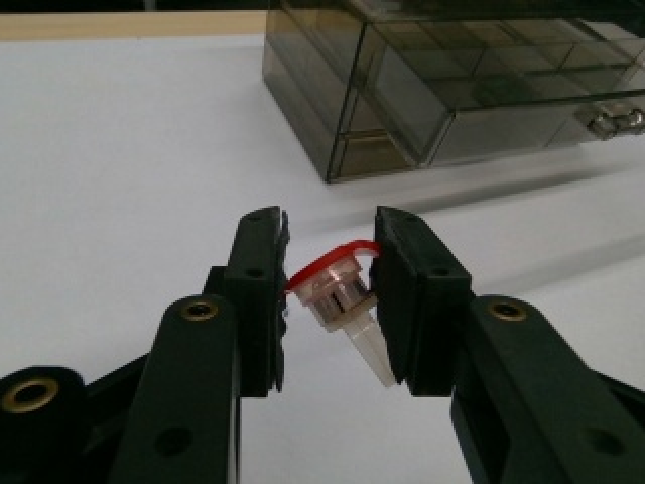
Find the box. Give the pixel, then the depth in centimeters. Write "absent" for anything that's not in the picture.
(478, 83), 25.8 cm
